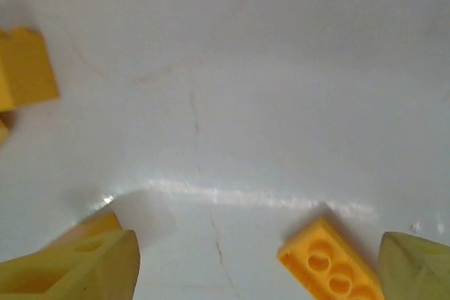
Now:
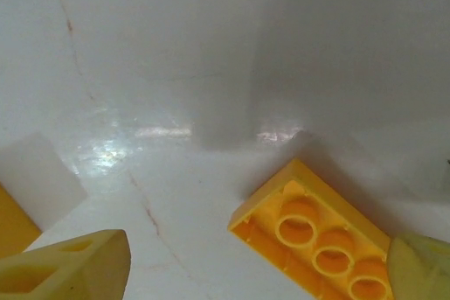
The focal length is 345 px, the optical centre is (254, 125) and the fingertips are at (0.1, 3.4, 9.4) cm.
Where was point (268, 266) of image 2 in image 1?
[297, 285]
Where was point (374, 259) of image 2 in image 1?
[365, 286]
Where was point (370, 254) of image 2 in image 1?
[363, 283]
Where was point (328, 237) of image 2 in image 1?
[338, 268]
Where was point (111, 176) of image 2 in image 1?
[197, 218]
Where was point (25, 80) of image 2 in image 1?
[158, 153]
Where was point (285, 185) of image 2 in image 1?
[314, 232]
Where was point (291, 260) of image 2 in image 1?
[312, 282]
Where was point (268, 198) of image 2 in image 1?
[303, 239]
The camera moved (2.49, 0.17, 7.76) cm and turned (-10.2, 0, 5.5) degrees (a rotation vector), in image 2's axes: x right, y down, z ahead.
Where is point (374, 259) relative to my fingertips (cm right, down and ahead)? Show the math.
Same point in image 1: (365, 286)
Lens distortion: small
Without the rotation = (365, 286) rotated by (10.2, 0, -5.5) degrees = (370, 206)
Disparity in y = 206 − 259 = -53 px
Pixels from centre = 206 − 125 = 81 px
Depth = (focal length × move down − pixels from centre × move ahead) ÷ disparity = (345 × 0.17 − 81 × 7.76) ÷ (-53) = (58.65 − 628.56) ÷ (-53) = -569.91 ÷ (-53) = 10.8 cm
Right of the camera = (x − centre x) × depth ÷ focal length = (374 − 254) × 10.8 ÷ 345 = 3.8 cm
Down from the camera = (y − centre y) × depth ÷ focal length = (259 − 125) × 10.8 ÷ 345 = 4.2 cm
Offset = (right, down, depth) − fingertips = (3.8, 4.2, 10.8) − (0.1, 3.4, 9.4) = (3.7, 0.8, 1.4) cm
Between the fingers? maybe
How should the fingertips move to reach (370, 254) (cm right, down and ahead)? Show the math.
Same point in image 1: (363, 283)
Lens distortion: small
Without the rotation = (363, 283) rotated by (10.2, 0, -5.5) degrees = (368, 203)
Disparity in y = 203 − 254 = -51 px
Pixels from centre = 203 − 125 = 78 px
Depth = (focal length × move down − pixels from centre × move ahead) ÷ disparity = (345 × 0.17 − 78 × 7.76) ÷ (-51) = (58.65 − 605.28) ÷ (-51) = -546.63 ÷ (-51) = 10.7 cm
Right of the camera = (x − centre x) × depth ÷ focal length = (370 − 254) × 10.7 ÷ 345 = 3.6 cm
Down from the camera = (y − centre y) × depth ÷ focal length = (254 − 125) × 10.7 ÷ 345 = 4.0 cm
Offset = (right, down, depth) − fingertips = (3.6, 4.0, 10.7) − (0.1, 3.4, 9.4) = (3.5, 0.6, 1.3) cm
Between the fingers? maybe
